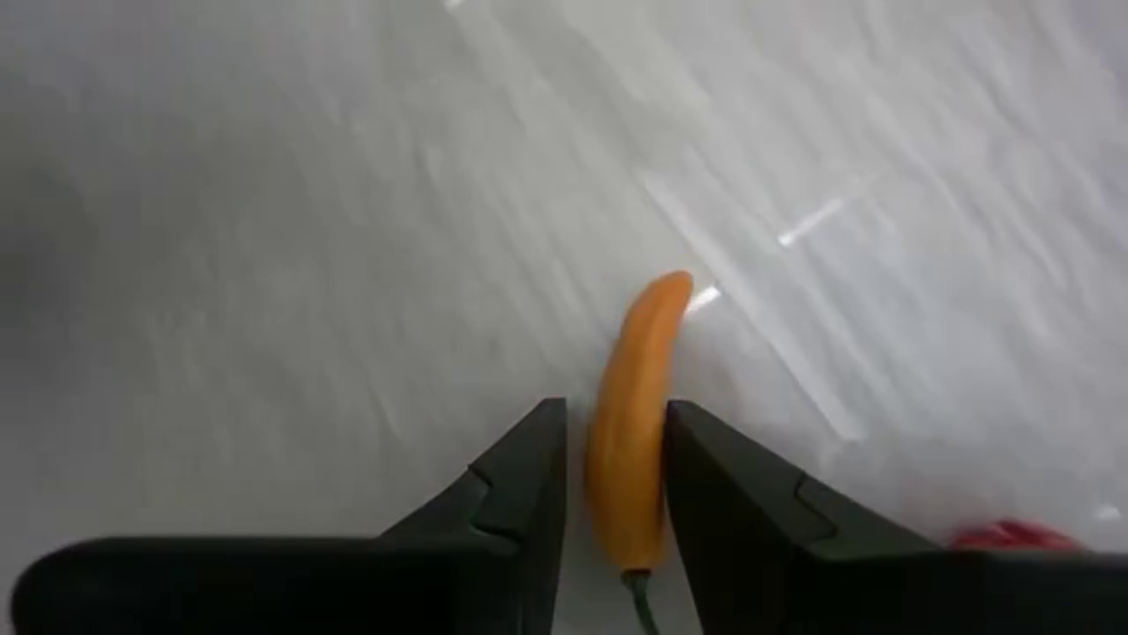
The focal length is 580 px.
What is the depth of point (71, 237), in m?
0.13
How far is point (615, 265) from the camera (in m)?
0.11
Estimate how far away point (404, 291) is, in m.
0.12
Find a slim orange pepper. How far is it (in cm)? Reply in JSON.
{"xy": [637, 415], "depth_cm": 9.9}
